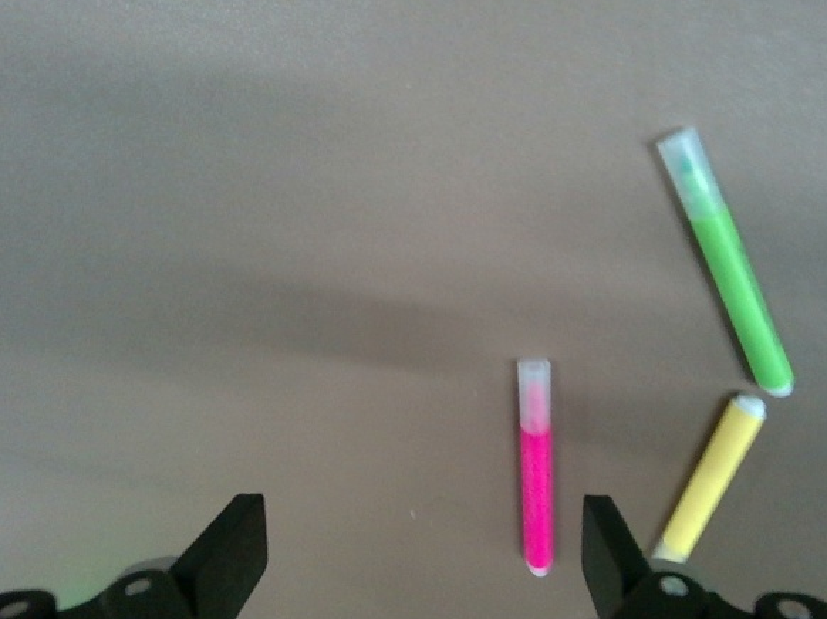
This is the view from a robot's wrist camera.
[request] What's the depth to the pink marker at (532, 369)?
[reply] ~268 mm
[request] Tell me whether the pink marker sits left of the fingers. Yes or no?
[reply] no
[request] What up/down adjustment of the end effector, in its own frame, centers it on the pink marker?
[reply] 30 mm up
